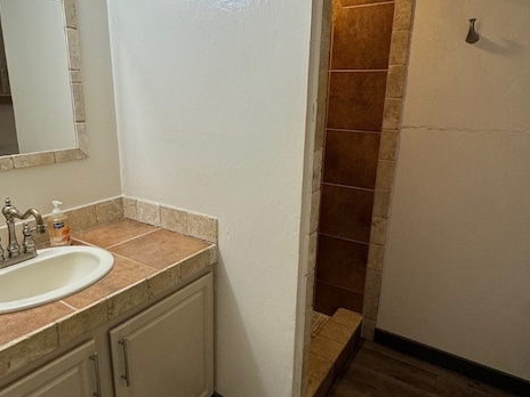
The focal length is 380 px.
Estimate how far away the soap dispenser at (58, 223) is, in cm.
155.3
